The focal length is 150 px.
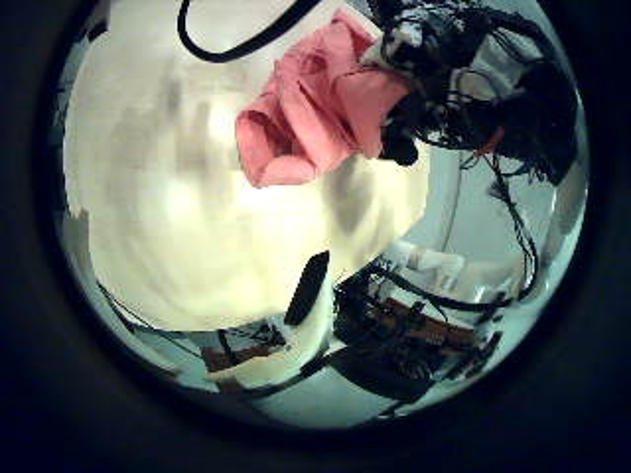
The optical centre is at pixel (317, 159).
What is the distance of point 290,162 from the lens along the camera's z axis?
0.437 feet

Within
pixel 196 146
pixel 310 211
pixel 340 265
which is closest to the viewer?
pixel 196 146

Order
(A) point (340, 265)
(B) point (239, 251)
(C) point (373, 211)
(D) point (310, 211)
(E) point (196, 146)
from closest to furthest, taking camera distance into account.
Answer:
(E) point (196, 146) < (B) point (239, 251) < (D) point (310, 211) < (A) point (340, 265) < (C) point (373, 211)

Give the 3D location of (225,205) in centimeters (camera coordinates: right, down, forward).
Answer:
(-11.8, 5.9, 16.8)

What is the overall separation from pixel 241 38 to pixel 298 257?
0.37m

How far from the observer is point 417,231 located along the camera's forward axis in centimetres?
110.3

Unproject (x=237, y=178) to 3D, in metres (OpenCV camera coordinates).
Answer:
(-0.102, 0.024, 0.176)

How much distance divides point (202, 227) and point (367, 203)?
1.116ft

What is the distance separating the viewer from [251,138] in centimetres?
17.9

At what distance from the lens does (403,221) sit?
514 millimetres

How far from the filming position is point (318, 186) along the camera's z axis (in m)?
0.26

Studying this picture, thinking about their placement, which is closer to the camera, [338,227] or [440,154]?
[338,227]

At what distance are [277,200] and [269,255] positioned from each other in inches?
3.75

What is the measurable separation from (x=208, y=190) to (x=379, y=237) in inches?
18.12

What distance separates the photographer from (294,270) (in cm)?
23.7

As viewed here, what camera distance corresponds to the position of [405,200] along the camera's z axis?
50.0cm

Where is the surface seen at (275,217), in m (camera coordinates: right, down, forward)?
(-0.065, 0.088, 0.213)

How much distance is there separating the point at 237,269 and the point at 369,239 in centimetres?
34.0

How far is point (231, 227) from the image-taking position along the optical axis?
172 millimetres

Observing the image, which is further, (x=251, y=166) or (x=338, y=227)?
(x=338, y=227)

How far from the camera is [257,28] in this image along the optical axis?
16.7cm

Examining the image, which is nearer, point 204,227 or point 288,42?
point 204,227

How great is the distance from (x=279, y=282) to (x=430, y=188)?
1.28 m
